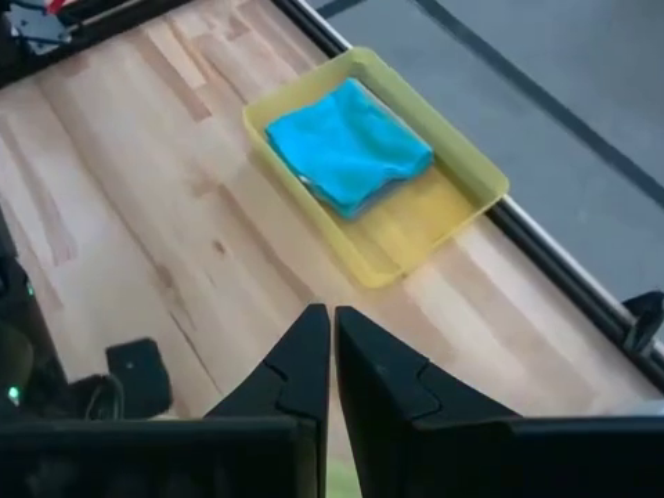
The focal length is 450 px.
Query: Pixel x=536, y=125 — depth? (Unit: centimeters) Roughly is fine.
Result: Pixel x=536, y=125 sits about 172 cm away.
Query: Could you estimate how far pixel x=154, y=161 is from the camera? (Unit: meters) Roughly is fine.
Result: It's roughly 0.54 m from the lens.
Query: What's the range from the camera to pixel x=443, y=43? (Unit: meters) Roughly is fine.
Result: Roughly 1.86 m.
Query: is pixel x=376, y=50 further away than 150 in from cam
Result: no
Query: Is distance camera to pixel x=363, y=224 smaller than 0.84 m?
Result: yes
